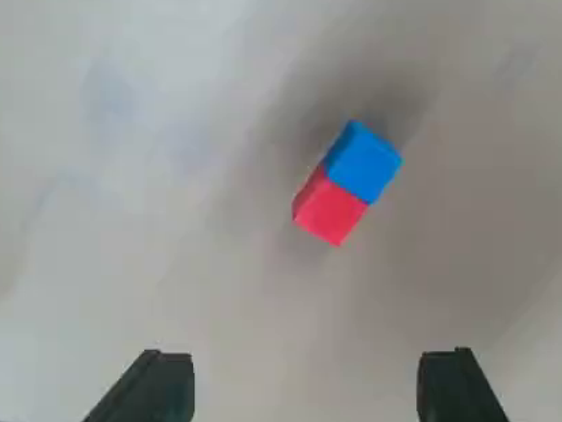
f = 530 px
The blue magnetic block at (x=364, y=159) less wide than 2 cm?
No.

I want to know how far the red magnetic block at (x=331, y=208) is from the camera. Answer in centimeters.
33.2 cm.

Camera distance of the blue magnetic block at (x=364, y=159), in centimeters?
32.4 cm.

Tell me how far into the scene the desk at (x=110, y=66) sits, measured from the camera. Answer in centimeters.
31.9 cm.

